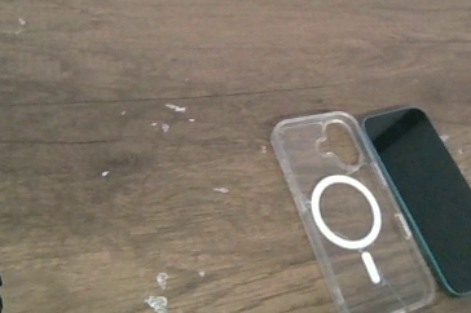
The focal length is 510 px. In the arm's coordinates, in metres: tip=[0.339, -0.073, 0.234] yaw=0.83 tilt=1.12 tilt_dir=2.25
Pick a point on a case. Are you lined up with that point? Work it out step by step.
Case: at (372, 263)
Where the gripper would land, going straight down: below the image
Offset right in the image ≈ 0.165 m
Offset up in the image ≈ 0.088 m
Image right, in the arm's axes = (cos(yaw), sin(yaw)) = (cos(0.83), sin(0.83)) = (0.675, 0.738)
Image up, in the arm's axes = (-sin(yaw), cos(yaw)) = (-0.738, 0.675)
Move = offset right × image right + offset up × image up = 0.165 × (0.675, 0.738) + 0.088 × (-0.738, 0.675) = (0.046, 0.181) m
New position = tip + move = (0.339, -0.073) + (0.046, 0.181) = (0.385, 0.108) m
Length of the move = √(0.046² + 0.181²) = 0.187 m
Lined up (within 0.02 m)? 0.187 ≥ 0.02, so no
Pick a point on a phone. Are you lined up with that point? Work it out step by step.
Phone: at (449, 221)
Where the gripper would land, going straight down: below the image
Offset right in the image ≈ 0.233 m
Offset up in the image ≈ 0.122 m
Image right, in the arm's axes = (cos(yaw), sin(yaw)) = (cos(0.83), sin(0.83)) = (0.675, 0.738)
Image up, in the arm's axes = (-sin(yaw), cos(yaw)) = (-0.738, 0.675)
Move = offset right × image right + offset up × image up = 0.233 × (0.675, 0.738) + 0.122 × (-0.738, 0.675) = (0.067, 0.254) m
New position = tip + move = (0.339, -0.073) + (0.067, 0.254) = (0.406, 0.181) m
Length of the move = √(0.067² + 0.254²) = 0.263 m
Lined up (within 0.02 m)? 0.263 ≥ 0.02, so no
